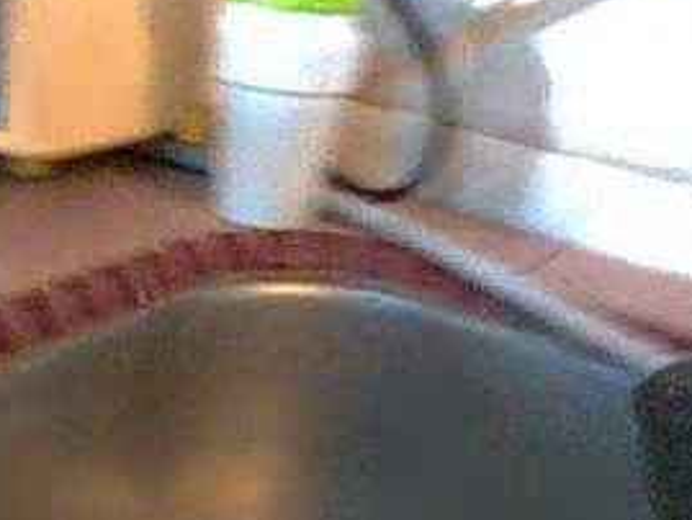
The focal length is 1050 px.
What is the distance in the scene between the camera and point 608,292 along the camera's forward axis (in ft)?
1.263

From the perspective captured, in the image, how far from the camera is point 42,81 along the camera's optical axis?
1.183 feet

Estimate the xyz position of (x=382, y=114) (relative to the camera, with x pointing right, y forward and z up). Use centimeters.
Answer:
(1.4, 45.2, 6.2)

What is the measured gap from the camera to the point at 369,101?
0.454 meters

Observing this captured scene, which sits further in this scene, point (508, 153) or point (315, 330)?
point (508, 153)

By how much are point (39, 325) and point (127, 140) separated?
4.77 inches

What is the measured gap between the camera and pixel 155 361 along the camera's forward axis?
0.343 m

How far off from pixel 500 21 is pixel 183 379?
0.653 feet

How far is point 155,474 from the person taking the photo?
1.150ft

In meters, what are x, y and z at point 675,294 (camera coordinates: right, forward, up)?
(0.120, 0.397, -0.013)

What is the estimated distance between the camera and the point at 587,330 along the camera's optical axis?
347 millimetres

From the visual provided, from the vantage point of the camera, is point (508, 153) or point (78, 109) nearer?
point (78, 109)

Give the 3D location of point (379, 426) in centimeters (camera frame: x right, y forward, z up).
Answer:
(1.1, 37.3, -6.0)

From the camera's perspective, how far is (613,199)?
428 mm

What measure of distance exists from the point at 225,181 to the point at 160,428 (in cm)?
9.9

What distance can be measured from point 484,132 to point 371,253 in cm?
9.0

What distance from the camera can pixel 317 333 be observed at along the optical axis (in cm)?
37.2

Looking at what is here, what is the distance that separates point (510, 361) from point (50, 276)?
0.156 meters

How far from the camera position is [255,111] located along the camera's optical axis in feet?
1.225

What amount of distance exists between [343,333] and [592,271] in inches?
4.00

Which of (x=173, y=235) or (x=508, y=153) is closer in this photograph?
(x=173, y=235)
